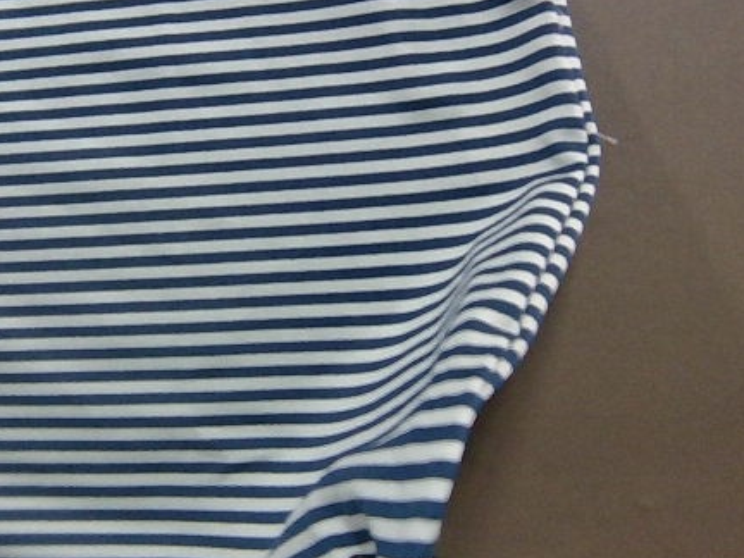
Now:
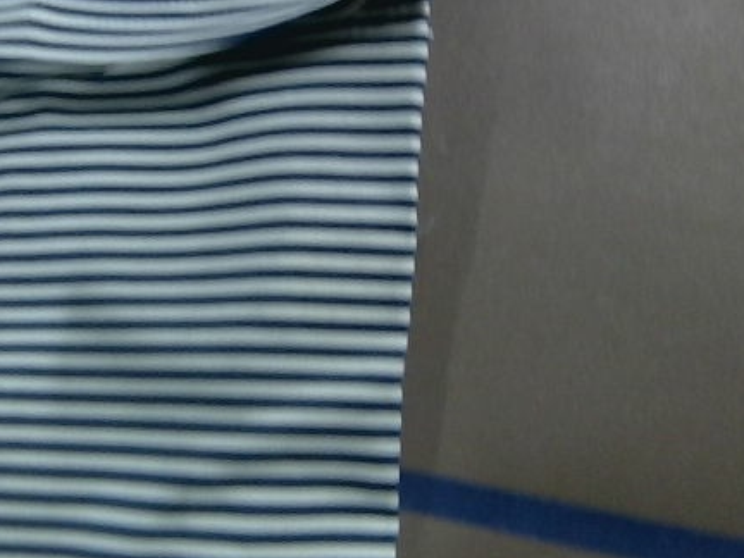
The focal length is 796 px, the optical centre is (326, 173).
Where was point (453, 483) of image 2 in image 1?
out of view
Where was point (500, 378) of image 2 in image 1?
out of view
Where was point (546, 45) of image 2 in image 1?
out of view
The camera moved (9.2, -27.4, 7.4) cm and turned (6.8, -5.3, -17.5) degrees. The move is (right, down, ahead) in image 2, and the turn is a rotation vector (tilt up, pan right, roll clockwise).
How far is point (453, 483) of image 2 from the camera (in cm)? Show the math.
Match in image 1: out of view, so can't triangulate
Depth by eye ≈ 19.1 cm
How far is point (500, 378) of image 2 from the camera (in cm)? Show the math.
Match in image 1: out of view, so can't triangulate
Depth by eye ≈ 19.6 cm
